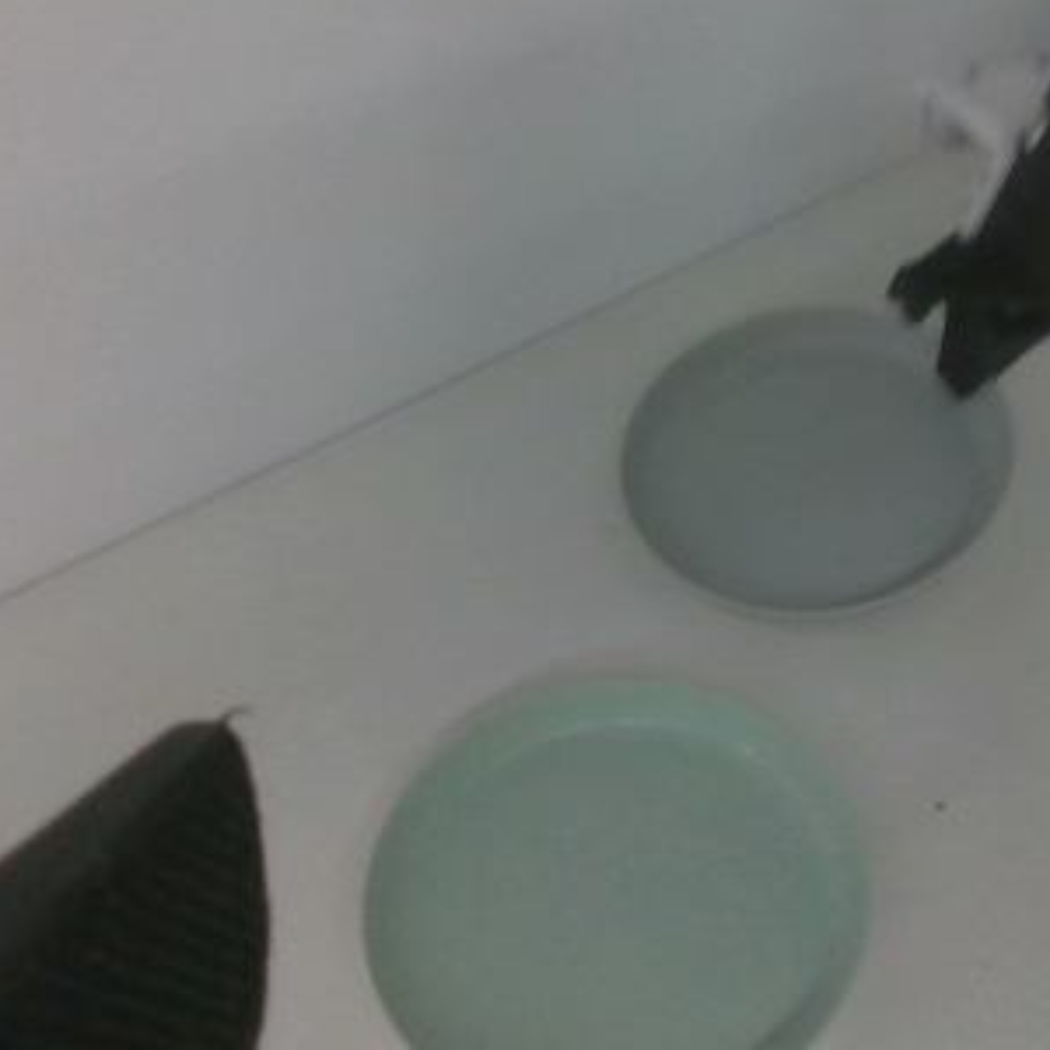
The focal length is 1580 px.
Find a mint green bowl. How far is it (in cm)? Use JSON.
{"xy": [617, 866], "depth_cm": 60.9}
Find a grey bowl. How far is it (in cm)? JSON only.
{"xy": [817, 456], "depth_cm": 77.0}
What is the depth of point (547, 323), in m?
0.85
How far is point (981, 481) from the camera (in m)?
0.76
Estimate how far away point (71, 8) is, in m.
0.58
